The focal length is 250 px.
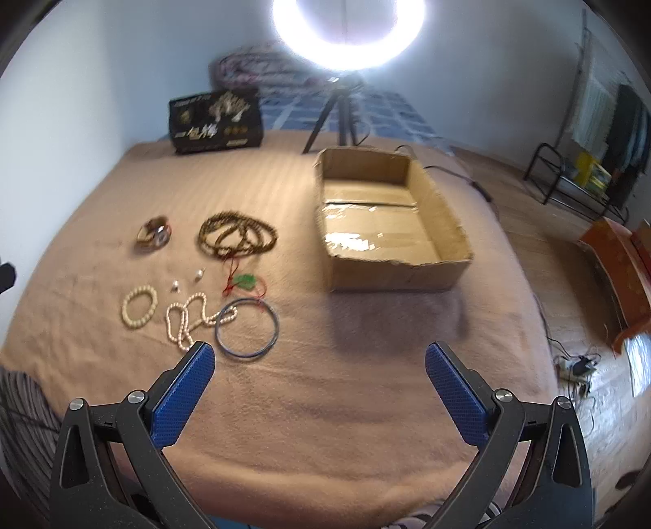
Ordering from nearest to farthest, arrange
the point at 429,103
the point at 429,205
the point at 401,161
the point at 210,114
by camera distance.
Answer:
the point at 429,205 → the point at 401,161 → the point at 210,114 → the point at 429,103

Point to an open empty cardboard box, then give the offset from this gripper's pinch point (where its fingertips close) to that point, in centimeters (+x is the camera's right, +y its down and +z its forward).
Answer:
(387, 228), offset (9.7, -9.8, 22.6)

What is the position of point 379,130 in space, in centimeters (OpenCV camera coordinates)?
(18.5, -43.7, 68.1)

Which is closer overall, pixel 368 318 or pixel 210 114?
pixel 368 318

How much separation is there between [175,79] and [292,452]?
1.168 meters

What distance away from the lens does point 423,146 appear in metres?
0.604

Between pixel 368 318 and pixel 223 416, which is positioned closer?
pixel 223 416

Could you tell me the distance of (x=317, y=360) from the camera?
0.237m

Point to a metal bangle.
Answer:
(247, 328)

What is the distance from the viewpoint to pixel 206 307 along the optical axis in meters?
0.268

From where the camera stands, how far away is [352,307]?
0.278 metres

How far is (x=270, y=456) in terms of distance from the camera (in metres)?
0.175

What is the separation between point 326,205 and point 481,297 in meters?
0.269

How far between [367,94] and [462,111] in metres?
0.801

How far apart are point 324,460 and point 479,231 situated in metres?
0.425

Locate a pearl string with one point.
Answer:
[188,322]

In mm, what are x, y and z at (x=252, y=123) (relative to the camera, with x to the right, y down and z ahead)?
(-156, -342, 497)

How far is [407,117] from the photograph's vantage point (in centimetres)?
87.2

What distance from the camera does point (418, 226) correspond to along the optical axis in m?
0.365

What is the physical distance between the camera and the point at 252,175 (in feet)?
1.480
